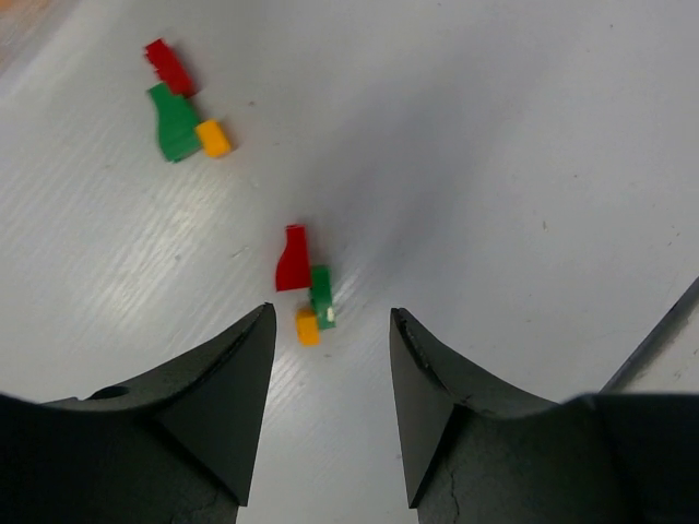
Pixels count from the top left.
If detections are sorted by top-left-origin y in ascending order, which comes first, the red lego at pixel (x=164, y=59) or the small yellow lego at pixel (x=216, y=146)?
the red lego
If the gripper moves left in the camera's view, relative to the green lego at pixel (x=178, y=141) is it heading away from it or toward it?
toward it
